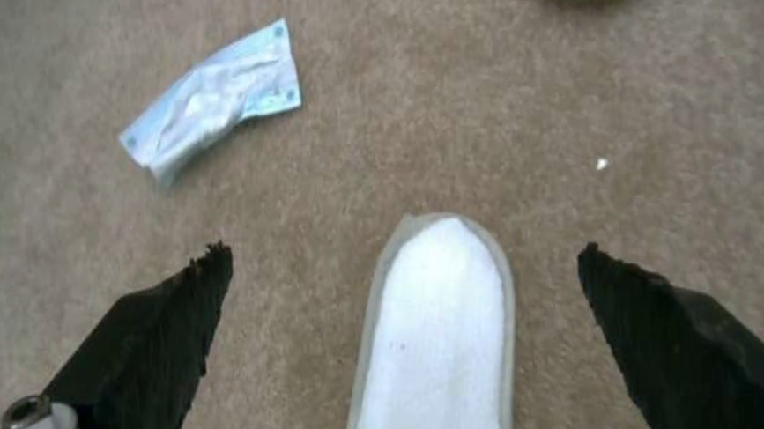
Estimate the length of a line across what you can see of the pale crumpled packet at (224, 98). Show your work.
True size ≈ 16.1 cm
Edges: (128, 154), (293, 59)
Size in pixels = √((293 - 128)² + (154 - 59)²) = 190 px
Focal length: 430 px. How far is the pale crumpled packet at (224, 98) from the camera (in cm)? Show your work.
Distance from the camera = focal length · true size / size in pixels = 430 · 16.1 / 190 = 36.4 cm
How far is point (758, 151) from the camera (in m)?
0.261
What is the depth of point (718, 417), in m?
0.079
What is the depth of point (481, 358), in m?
0.235
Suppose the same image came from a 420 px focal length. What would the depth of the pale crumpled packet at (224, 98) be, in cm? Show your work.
Distance from the camera = focal length · true size / size in pixels = 420 · 16.1 / 190 = 35.6 cm
